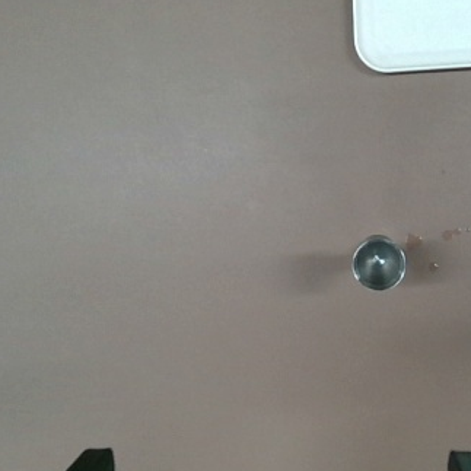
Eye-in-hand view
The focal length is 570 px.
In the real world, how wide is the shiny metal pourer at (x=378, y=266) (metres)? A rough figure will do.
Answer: About 0.05 metres
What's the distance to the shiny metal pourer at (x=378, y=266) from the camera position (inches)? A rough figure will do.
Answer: About 23 inches
